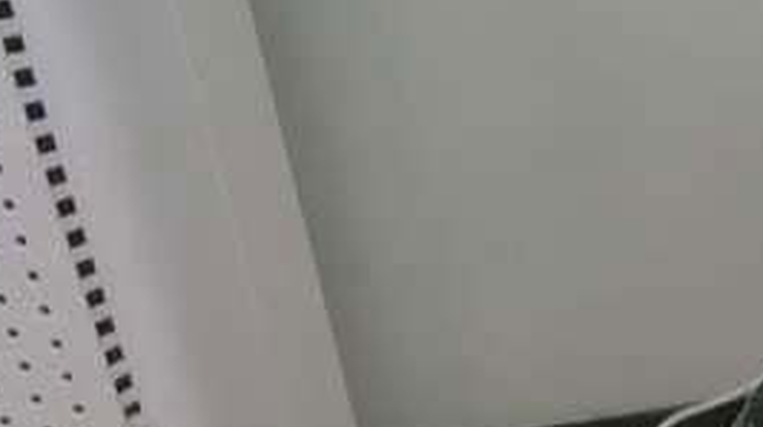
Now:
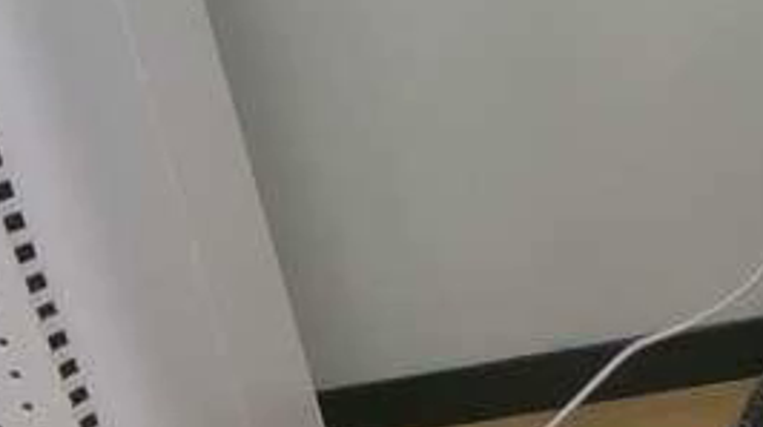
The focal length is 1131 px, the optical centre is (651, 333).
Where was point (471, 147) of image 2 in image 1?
[518, 222]
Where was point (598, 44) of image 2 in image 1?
[643, 123]
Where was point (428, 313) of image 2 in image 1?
[472, 382]
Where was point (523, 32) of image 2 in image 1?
[571, 112]
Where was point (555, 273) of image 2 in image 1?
[596, 345]
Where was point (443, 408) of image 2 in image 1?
out of view
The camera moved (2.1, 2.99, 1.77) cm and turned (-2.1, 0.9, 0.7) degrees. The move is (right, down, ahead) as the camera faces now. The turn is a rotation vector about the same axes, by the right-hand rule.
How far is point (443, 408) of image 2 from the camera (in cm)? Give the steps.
In image 1: out of view, so can't triangulate
Depth by eye ≈ 111.4 cm
